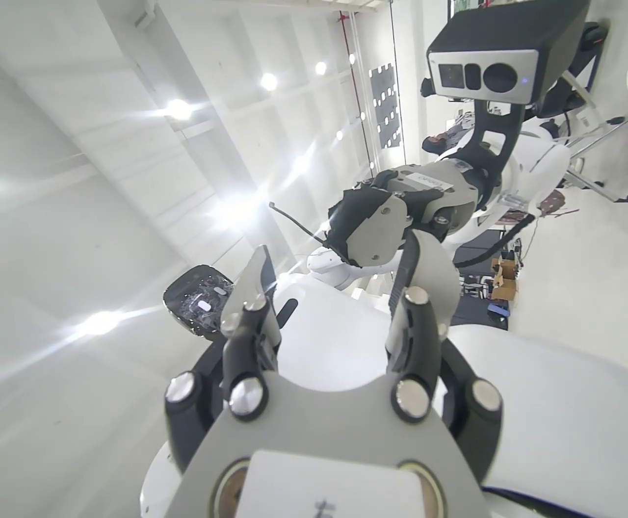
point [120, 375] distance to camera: 3.2 m
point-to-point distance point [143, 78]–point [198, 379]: 5.0 m
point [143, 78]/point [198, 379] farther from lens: point [143, 78]
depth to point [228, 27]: 3.8 m
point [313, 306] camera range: 0.4 m
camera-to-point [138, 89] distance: 3.2 m
